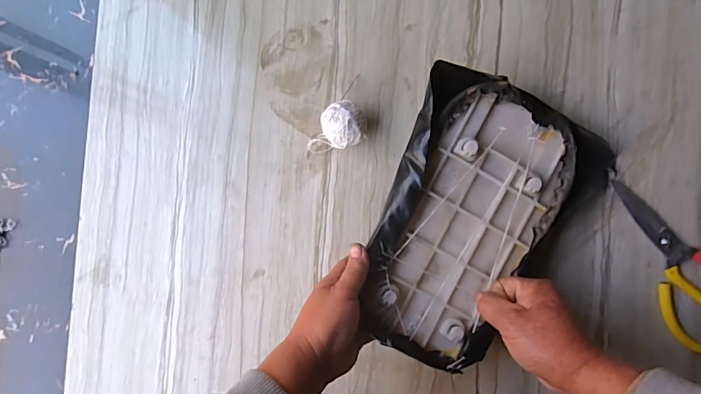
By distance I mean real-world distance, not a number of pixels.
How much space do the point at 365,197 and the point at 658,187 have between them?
315 millimetres

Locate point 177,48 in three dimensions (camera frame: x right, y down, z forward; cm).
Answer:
(-22.5, -19.3, 56.3)

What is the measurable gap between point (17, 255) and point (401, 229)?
532mm

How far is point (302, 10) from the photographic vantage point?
0.536 meters

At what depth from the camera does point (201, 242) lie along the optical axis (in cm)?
54.6

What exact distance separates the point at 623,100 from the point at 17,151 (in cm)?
76.6

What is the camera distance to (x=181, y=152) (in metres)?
0.554

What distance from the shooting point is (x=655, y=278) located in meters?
0.456

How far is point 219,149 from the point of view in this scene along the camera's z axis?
1.793 ft

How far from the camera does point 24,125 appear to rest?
596 mm

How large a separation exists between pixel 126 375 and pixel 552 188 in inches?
22.13

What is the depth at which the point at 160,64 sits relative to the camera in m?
0.564

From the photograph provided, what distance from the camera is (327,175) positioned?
1.710 ft

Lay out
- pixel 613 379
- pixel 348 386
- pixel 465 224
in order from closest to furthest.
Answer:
pixel 613 379, pixel 465 224, pixel 348 386

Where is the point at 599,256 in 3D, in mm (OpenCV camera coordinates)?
(270, 64, 469)

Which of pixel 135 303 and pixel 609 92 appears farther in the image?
pixel 135 303

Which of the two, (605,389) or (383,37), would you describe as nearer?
(605,389)

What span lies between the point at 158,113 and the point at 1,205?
0.258m

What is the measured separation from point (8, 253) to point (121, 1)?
1.233ft

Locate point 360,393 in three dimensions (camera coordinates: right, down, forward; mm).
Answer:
(12, 229, 503)

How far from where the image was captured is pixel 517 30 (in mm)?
491

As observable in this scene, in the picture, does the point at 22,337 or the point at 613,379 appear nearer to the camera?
the point at 613,379

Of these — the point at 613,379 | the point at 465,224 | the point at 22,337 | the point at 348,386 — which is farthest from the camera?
the point at 22,337
